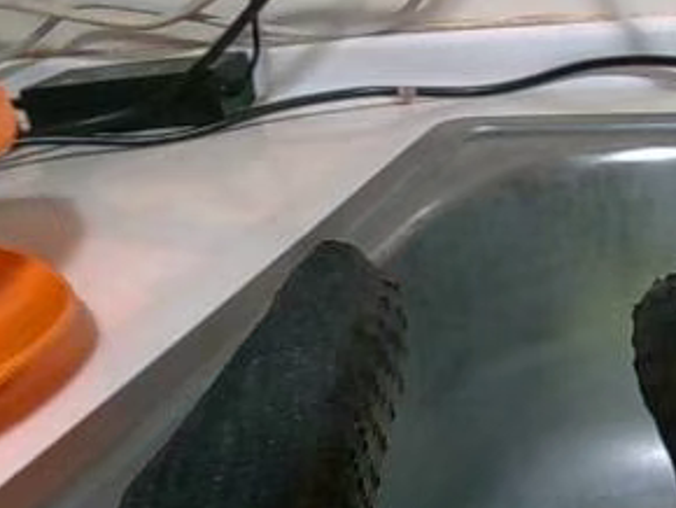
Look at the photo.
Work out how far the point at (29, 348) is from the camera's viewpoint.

It's about 27.2 centimeters away.

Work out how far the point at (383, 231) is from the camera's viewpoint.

It's about 37.5 centimeters away.

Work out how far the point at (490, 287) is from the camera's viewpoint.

It's about 41.0 centimeters away.

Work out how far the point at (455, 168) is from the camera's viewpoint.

It's about 42.7 centimeters away.

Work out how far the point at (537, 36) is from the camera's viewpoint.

It's about 52.7 centimeters away.

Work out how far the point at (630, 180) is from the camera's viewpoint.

It's about 41.7 centimeters away.

